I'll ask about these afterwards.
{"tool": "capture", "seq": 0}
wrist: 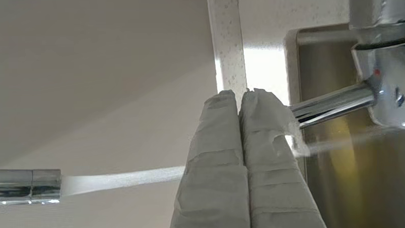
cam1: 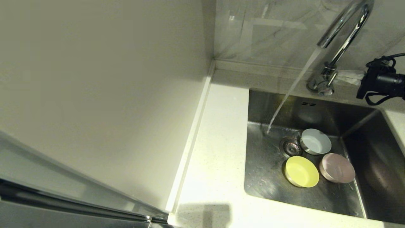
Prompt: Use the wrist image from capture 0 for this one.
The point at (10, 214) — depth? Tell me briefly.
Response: Around 0.555 m.

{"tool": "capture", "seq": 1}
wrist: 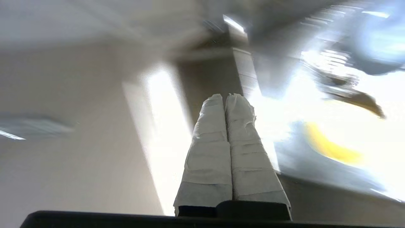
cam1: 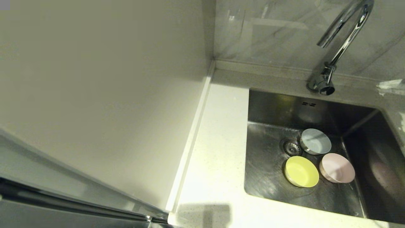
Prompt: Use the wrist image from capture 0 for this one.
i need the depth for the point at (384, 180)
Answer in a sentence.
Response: That's 0.423 m.

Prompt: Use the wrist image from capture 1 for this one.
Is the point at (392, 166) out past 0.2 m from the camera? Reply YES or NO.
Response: YES

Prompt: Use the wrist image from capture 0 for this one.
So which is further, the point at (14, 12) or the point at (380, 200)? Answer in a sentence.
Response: The point at (14, 12) is further away.

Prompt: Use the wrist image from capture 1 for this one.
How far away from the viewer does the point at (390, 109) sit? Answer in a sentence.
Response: The point at (390, 109) sits about 0.350 m away.

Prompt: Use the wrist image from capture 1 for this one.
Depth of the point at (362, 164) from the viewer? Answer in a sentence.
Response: It's about 0.408 m away.

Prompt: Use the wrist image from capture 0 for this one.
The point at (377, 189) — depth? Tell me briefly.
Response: About 0.425 m.

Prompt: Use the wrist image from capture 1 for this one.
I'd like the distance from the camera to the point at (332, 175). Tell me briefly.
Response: 0.469 m from the camera.

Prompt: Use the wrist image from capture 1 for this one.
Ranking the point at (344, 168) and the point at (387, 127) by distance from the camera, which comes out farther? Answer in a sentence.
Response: It would be the point at (344, 168).

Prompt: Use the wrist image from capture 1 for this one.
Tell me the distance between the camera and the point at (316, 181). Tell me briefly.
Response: 0.501 m from the camera.

